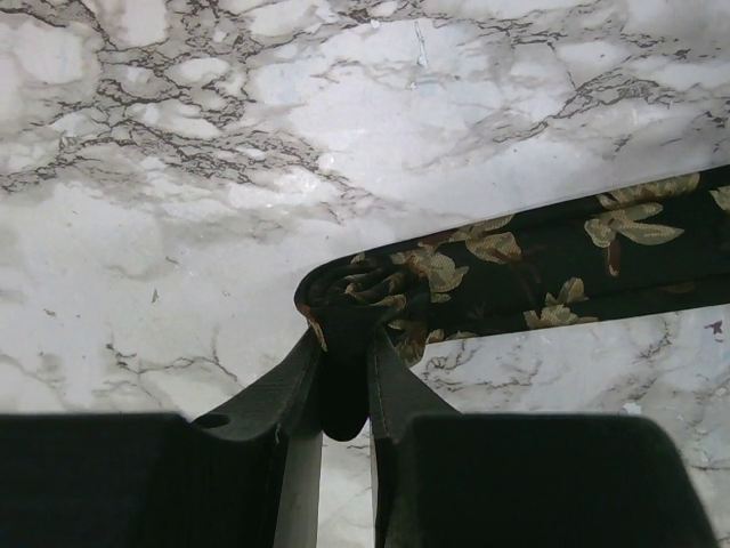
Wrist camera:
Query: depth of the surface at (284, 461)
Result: 7 centimetres
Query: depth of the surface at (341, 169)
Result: 18 centimetres
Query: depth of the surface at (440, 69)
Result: 17 centimetres
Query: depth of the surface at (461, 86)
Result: 17 centimetres
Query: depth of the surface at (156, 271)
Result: 20 centimetres
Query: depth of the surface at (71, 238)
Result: 20 centimetres
